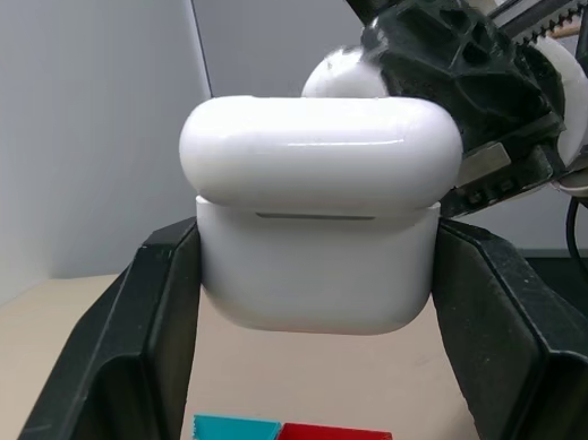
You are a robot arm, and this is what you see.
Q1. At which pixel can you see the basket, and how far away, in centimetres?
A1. No basket in view, so I can't say.

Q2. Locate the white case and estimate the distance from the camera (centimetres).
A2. <317, 224>, 8.7 centimetres

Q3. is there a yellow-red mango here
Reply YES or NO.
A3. NO.

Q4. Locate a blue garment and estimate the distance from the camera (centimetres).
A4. I don't see any blue garment in this image.

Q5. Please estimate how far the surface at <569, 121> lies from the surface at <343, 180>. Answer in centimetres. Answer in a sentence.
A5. The surface at <343, 180> lies at a distance from the surface at <569, 121> of about 10.8 centimetres.

